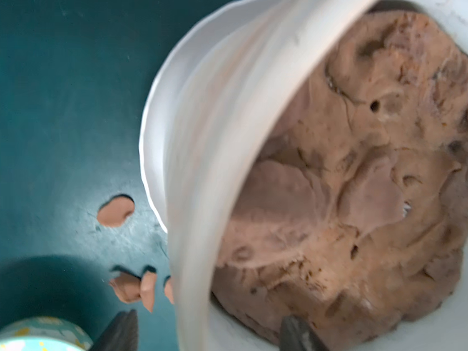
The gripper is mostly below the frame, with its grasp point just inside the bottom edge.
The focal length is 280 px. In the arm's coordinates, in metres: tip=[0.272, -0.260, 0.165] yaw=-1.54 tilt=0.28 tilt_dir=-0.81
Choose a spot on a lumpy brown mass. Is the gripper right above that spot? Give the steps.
Lumpy brown mass: at (349, 228)
Going straight down, the gripper lands at: (173, 182)
Error right in the image ≈ 0.081 m
Error up in the image ≈ 0.010 m, after correcting for the viewing angle (in raw pixels, the point is below the landing spot)
Image right, in the arm's axes = (cos(yaw), sin(yaw)) = (cos(-1.54), sin(-1.54)) = (0.031, -1.000)
Image up, in the arm's axes = (-sin(yaw), cos(yaw)) = (1.000, 0.031)
Move = error right × image right + error up × image up = 0.081 × (0.031, -1.000) + 0.010 × (1.000, 0.031) = (0.013, -0.081) m
Target = tip + move = (0.272, -0.260) + (0.013, -0.081) = (0.285, -0.341) m
Distance to move = √(0.013² + (-0.081)²) = 0.082 m
Lined up (within 0.02 m)? 0.082 ≥ 0.02, so no
